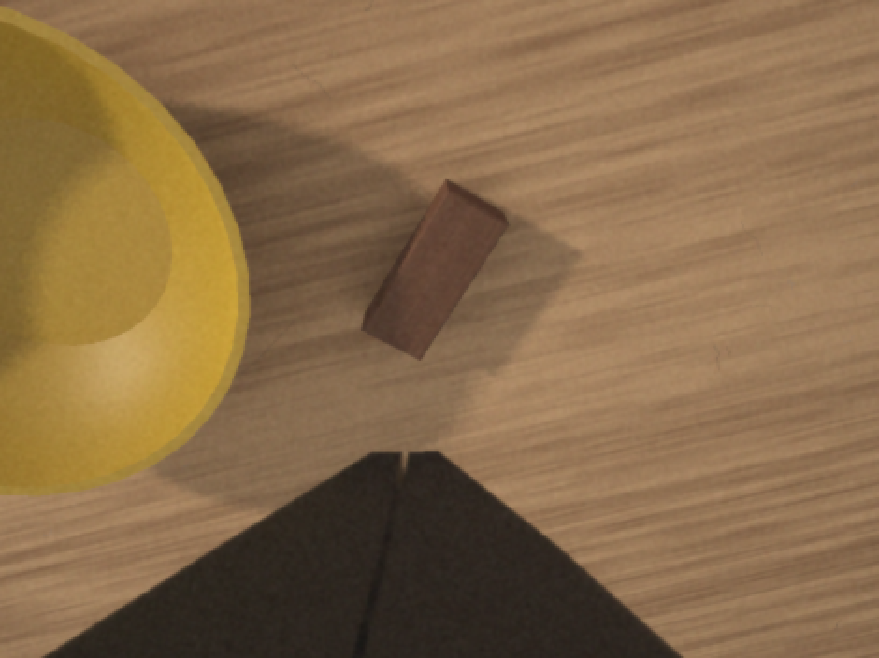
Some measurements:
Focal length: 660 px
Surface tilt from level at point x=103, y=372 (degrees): 38
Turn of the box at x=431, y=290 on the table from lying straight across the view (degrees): 59
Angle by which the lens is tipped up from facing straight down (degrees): 25
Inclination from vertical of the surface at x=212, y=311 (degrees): 40
